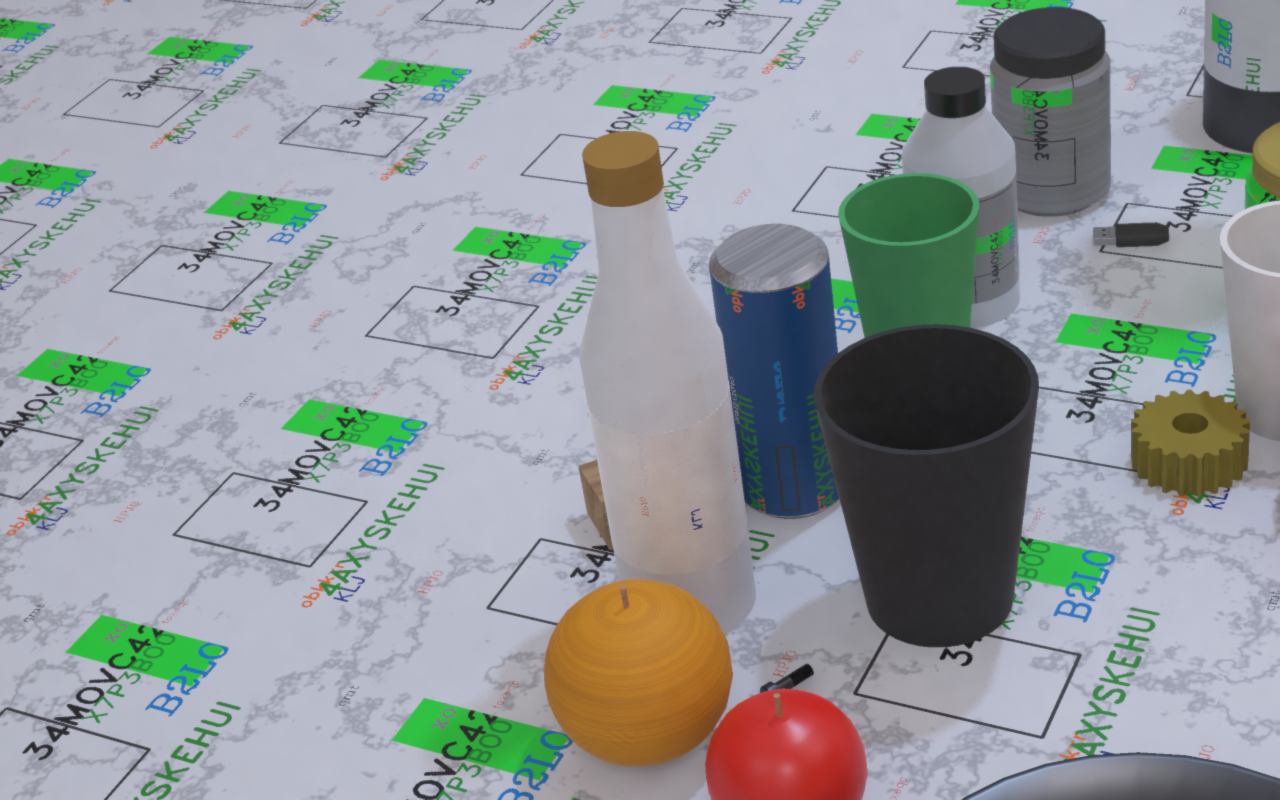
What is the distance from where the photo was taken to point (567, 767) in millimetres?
893

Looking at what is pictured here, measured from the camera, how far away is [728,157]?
4.248ft

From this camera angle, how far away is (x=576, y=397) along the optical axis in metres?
1.110

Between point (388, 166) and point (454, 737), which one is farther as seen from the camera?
point (388, 166)

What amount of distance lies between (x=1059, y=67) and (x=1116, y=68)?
0.202 metres

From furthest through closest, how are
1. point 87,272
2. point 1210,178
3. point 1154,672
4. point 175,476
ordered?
point 87,272 → point 1210,178 → point 175,476 → point 1154,672

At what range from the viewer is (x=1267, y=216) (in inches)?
39.14

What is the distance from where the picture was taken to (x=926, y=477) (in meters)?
0.854

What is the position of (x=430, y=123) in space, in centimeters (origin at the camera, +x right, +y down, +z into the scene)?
(-13.5, -17.8, 138.2)

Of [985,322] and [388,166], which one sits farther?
[388,166]

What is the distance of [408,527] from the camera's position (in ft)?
3.410

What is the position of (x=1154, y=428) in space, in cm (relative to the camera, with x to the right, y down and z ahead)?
(23.7, 1.3, 99.0)

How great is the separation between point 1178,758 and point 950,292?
0.287 metres

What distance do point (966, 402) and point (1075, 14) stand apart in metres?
0.331

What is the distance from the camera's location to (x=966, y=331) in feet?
2.988

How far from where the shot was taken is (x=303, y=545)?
103.9 cm

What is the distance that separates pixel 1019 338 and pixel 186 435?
436 mm
